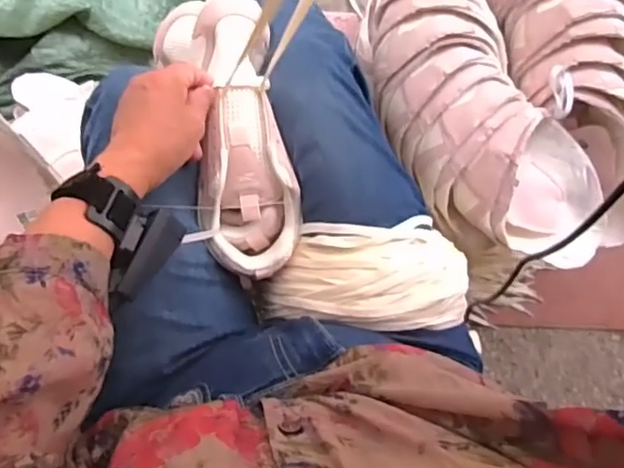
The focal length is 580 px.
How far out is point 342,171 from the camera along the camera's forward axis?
19.71 inches

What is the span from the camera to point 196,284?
49.0cm

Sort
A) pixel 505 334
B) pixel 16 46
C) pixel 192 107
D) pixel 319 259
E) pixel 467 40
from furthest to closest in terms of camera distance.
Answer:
pixel 505 334
pixel 16 46
pixel 467 40
pixel 319 259
pixel 192 107

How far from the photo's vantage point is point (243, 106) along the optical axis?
49.6 centimetres

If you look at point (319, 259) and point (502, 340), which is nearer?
point (319, 259)

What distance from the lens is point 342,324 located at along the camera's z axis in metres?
0.47

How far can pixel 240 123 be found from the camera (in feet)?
1.63

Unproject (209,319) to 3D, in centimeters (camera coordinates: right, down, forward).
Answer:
(-8.7, 7.2, 48.8)

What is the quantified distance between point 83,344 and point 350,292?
0.23 metres

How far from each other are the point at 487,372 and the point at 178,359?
680 millimetres

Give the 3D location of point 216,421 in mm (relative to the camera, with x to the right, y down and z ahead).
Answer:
(-50, 99, 303)

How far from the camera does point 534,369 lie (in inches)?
39.63

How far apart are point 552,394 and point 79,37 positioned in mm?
963

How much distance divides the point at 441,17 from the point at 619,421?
0.59 m

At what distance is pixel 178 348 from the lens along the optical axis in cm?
47.4

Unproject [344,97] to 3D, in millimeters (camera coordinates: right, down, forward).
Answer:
(28, -121, 511)

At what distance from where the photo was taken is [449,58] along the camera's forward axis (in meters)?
0.69

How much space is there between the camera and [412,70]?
71.1 cm

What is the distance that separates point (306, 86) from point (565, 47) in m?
0.39

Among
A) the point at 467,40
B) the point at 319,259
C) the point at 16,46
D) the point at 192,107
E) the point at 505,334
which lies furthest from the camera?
the point at 505,334

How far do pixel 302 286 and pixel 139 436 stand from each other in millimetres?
232

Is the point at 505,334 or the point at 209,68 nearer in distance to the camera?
the point at 209,68

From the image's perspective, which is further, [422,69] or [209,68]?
[422,69]
